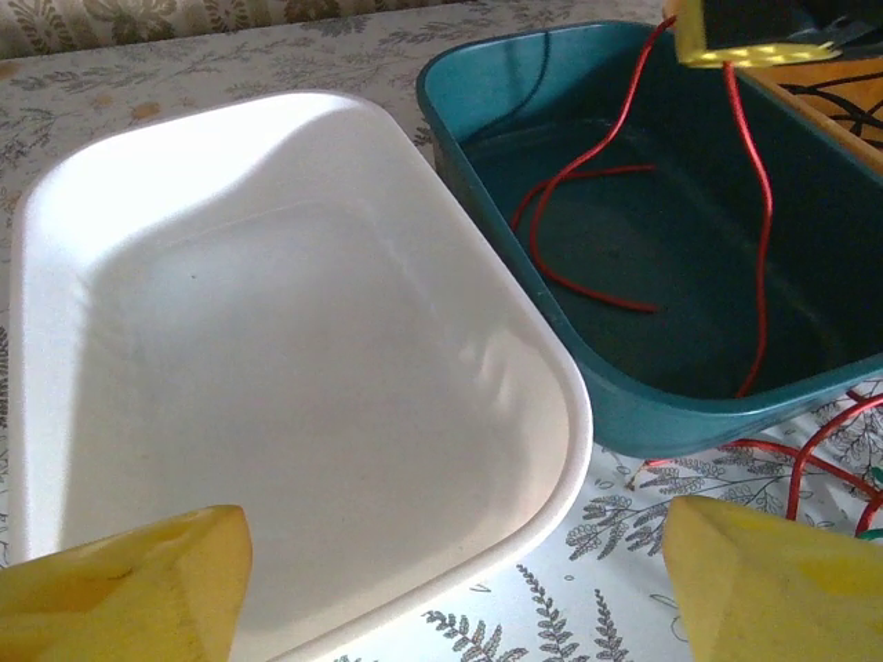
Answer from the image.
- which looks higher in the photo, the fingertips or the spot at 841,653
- In the photo, the fingertips appear higher than the spot at 841,653.
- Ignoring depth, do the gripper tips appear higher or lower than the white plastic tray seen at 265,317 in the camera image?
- The gripper tips are lower in the camera image.
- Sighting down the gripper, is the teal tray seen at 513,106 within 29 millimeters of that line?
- No
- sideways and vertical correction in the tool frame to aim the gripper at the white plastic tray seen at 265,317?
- You'd move 90 millimeters left and 36 millimeters down.
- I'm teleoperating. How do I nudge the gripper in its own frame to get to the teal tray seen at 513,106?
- It's 38 millimeters right, 53 millimeters up and 283 millimeters forward.
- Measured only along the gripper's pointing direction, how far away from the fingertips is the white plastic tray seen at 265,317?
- Still 168 millimeters.
